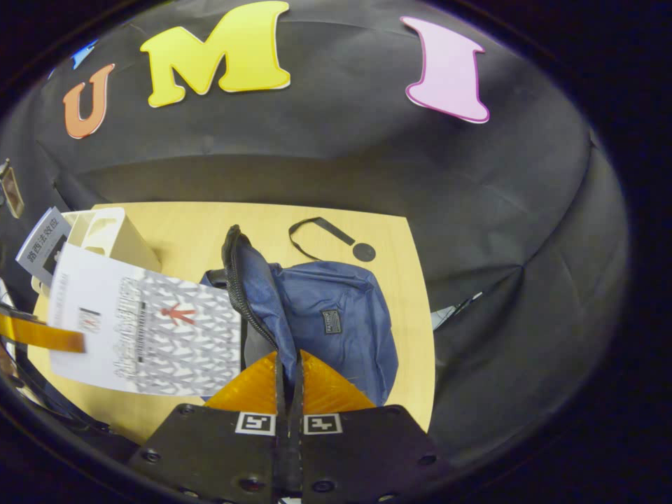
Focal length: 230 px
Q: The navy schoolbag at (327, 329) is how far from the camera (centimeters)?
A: ~36.3 centimeters.
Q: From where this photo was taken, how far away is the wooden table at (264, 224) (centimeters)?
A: ~57.1 centimeters.
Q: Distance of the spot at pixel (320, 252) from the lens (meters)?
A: ~0.533 meters.
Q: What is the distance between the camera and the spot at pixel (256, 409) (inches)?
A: ~2.7 inches.
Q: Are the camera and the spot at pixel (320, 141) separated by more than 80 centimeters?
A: No.
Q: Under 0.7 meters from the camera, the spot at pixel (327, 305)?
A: Yes.
